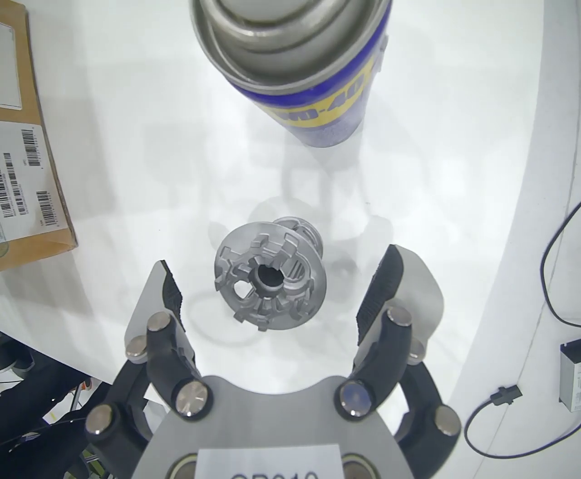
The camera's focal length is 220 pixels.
Does the surface at (170, 294) appear closer to the camera than the surface at (165, 343) in this picture? Return JSON.
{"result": false}
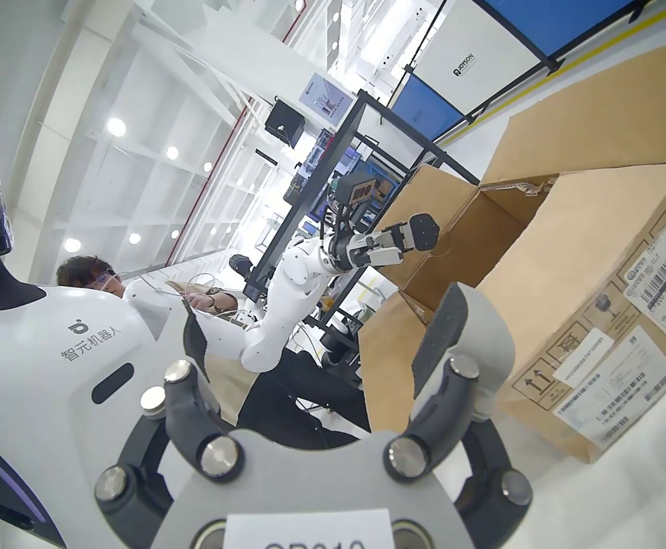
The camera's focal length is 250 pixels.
Does the surface at (503, 478) appear closer to the camera than the surface at (301, 288) in this picture? Return JSON.
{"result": true}
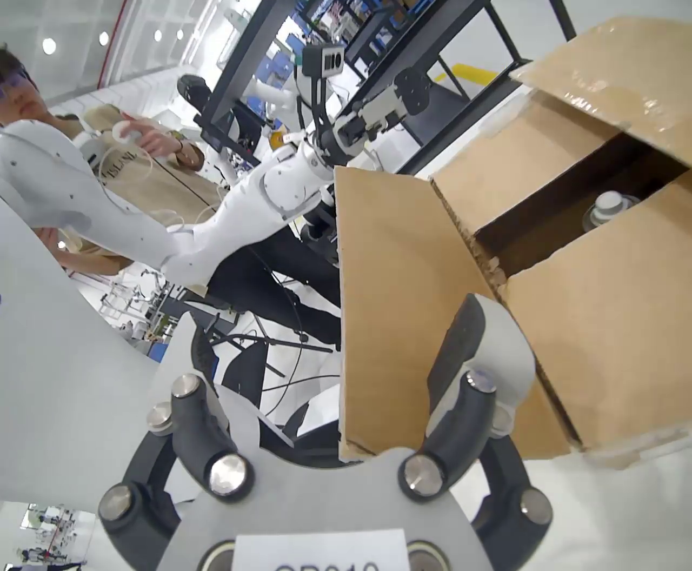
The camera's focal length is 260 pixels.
Does the surface at (103, 202) appear closer to the camera than the surface at (185, 242) in this picture? Return JSON.
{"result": true}
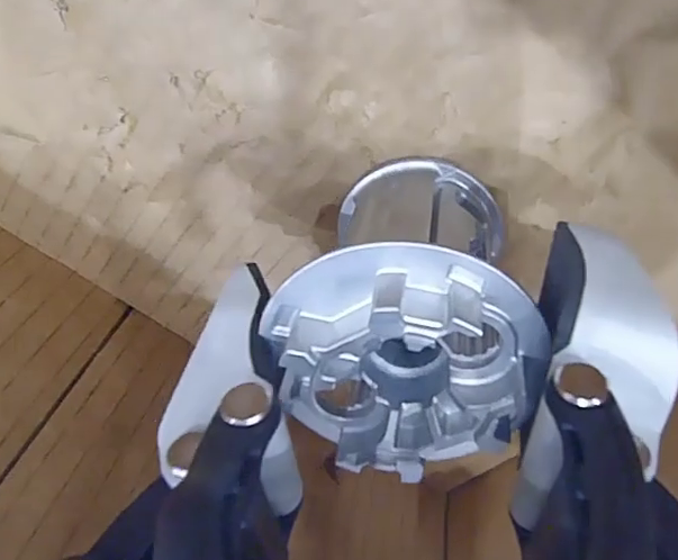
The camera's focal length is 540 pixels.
Does the surface at (125, 485) appear closer to the camera than the surface at (599, 218) in this picture? Return JSON.
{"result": false}
